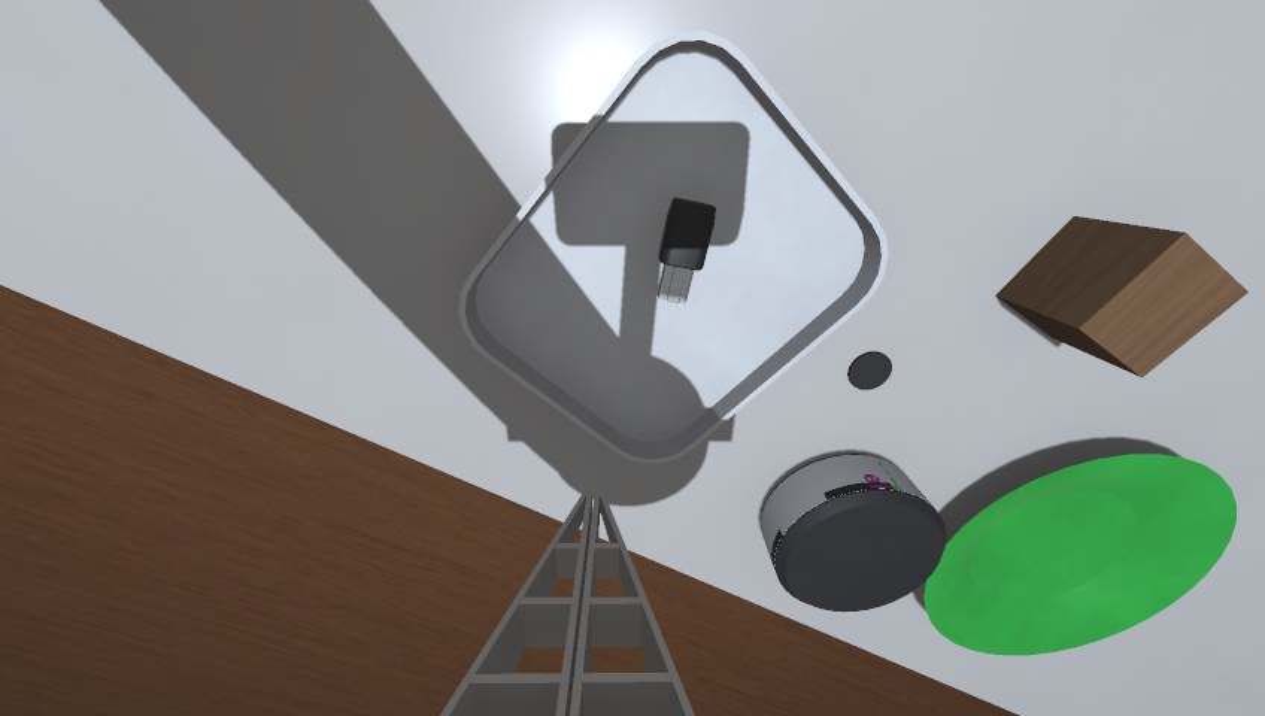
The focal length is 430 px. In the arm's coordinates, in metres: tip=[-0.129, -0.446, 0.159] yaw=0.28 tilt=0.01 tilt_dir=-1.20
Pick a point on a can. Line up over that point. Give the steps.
Can: at (851, 533)
Where the gripper would land: (604, 382)
Gap right in the picture ≈ 0.118 m
Gap up in the picture ≈ -0.065 m
Picture right, in the arm's axes = (cos(yaw), sin(yaw)) = (cos(0.28), sin(0.28)) = (0.961, 0.276)
Picture up, in the arm's axes = (-sin(yaw), cos(yaw)) = (-0.276, 0.961)
Move = gap right * picture right + gap up * picture up = 0.118 * (0.961, 0.276) + (-0.065) * (-0.276, 0.961) = (0.131, -0.030) m
New position = tip + move = (-0.129, -0.446) + (0.131, -0.030) = (0.002, -0.476) m
Length of the move = sqrt(0.131^2 + (-0.030)^2) = 0.134 m
Lined up to begin with (within 0.02 m)? 0.134 >= 0.02, so no
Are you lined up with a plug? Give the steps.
Plug: at (683, 246)
Where the gripper would land: (604, 382)
Gap right in the picture ≈ 0.033 m
Gap up in the picture ≈ 0.067 m
Picture right, in the arm's axes = (cos(yaw), sin(yaw)) = (cos(0.28), sin(0.28)) = (0.961, 0.276)
Picture up, in the arm's axes = (-sin(yaw), cos(yaw)) = (-0.276, 0.961)
Move = gap right * picture right + gap up * picture up = 0.033 * (0.961, 0.276) + 0.067 * (-0.276, 0.961) = (0.013, 0.073) m
New position = tip + move = (-0.129, -0.446) + (0.013, 0.073) = (-0.116, -0.373) m
Length of the move = sqrt(0.013^2 + 0.073^2) = 0.074 m
Lined up (within 0.02 m)? 0.074 >= 0.02, so no
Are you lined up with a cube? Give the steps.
Cube: at (1122, 291)
Where the gripper would land: (604, 382)
Gap right in the picture ≈ 0.183 m
Gap up in the picture ≈ 0.055 m
Picture right, in the arm's axes = (cos(yaw), sin(yaw)) = (cos(0.28), sin(0.28)) = (0.961, 0.276)
Picture up, in the arm's axes = (-sin(yaw), cos(yaw)) = (-0.276, 0.961)
Move = gap right * picture right + gap up * picture up = 0.183 * (0.961, 0.276) + 0.055 * (-0.276, 0.961) = (0.161, 0.103) m
New position = tip + move = (-0.129, -0.446) + (0.161, 0.103) = (0.032, -0.343) m
Length of the move = sqrt(0.161^2 + 0.103^2) = 0.191 m
Lined up (within 0.02 m)? 0.191 >= 0.02, so no
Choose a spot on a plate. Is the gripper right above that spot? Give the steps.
Plate: at (1080, 554)
Where the gripper would land: (604, 382)
Gap right in the picture ≈ 0.282 m
Gap up in the picture ≈ -0.118 m
Picture right, in the arm's axes = (cos(yaw), sin(yaw)) = (cos(0.28), sin(0.28)) = (0.961, 0.276)
Picture up, in the arm's axes = (-sin(yaw), cos(yaw)) = (-0.276, 0.961)
Move = gap right * picture right + gap up * picture up = 0.282 * (0.961, 0.276) + (-0.118) * (-0.276, 0.961) = (0.304, -0.036) m
New position = tip + move = (-0.129, -0.446) + (0.304, -0.036) = (0.175, -0.482) m
Length of the move = sqrt(0.304^2 + (-0.036)^2) = 0.306 m
Lined up (within 0.02 m)? 0.306 >= 0.02, so no
